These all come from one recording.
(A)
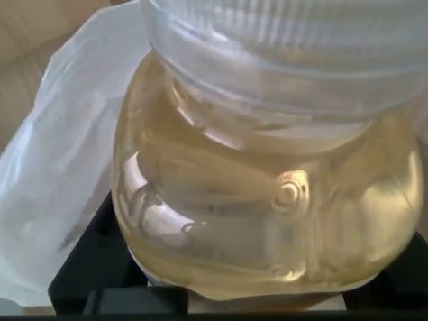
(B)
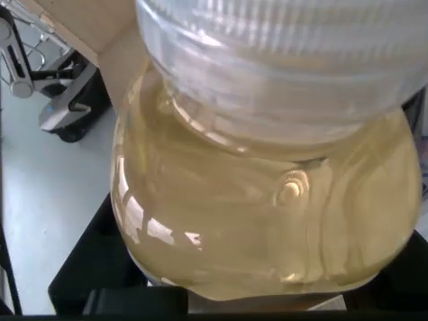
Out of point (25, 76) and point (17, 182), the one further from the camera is point (17, 182).
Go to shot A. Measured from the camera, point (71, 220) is 31.6 cm away.
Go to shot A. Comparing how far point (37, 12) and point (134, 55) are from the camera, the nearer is point (134, 55).
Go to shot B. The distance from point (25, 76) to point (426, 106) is 169.8 cm.
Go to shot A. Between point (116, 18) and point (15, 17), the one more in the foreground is point (116, 18).
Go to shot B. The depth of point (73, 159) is 164.8 cm.
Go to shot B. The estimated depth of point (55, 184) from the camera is 162.3 cm.
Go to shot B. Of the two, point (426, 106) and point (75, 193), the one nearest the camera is point (426, 106).
